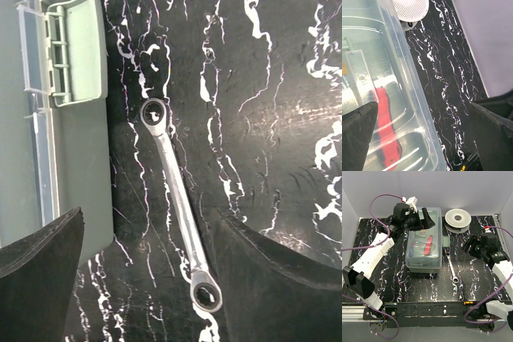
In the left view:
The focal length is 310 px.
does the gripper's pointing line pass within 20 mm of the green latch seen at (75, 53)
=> No.
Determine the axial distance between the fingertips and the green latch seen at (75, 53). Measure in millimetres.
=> About 172 mm along the axis.
